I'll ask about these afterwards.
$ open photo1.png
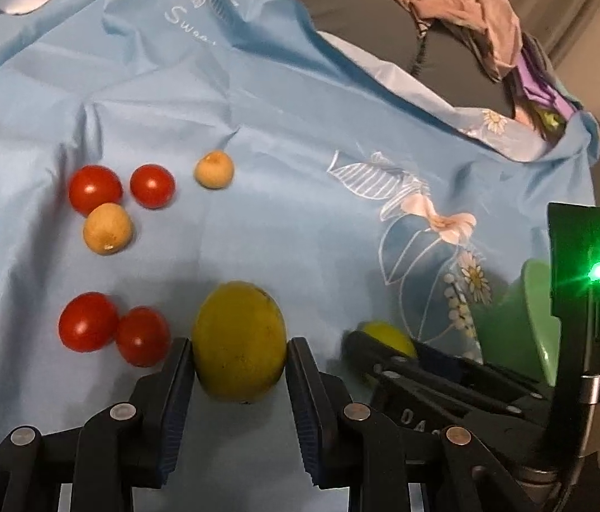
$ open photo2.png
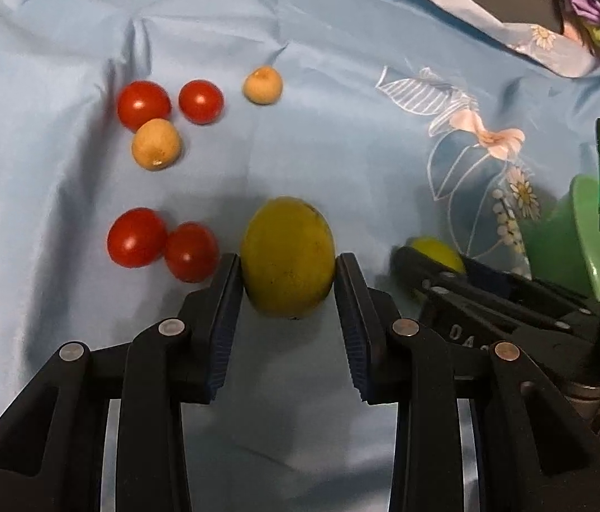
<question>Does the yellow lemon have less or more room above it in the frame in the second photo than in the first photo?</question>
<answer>less</answer>
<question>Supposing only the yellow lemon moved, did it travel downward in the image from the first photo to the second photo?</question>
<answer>no</answer>
